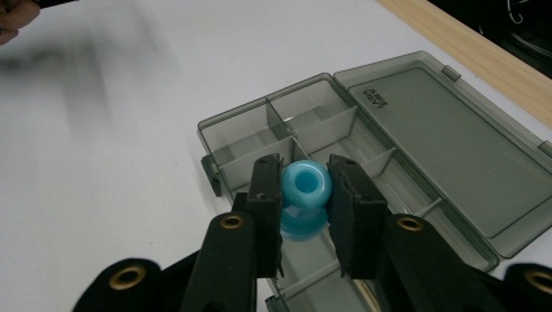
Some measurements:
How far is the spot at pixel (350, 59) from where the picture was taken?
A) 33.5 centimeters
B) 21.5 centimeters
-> A
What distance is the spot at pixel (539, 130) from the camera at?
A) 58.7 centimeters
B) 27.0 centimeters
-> B
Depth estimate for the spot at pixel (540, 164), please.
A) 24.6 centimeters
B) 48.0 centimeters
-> A
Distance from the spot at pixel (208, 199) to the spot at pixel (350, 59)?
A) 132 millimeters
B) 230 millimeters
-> B
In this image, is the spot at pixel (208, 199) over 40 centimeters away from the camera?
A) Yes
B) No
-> B
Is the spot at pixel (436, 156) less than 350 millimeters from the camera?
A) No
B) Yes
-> B
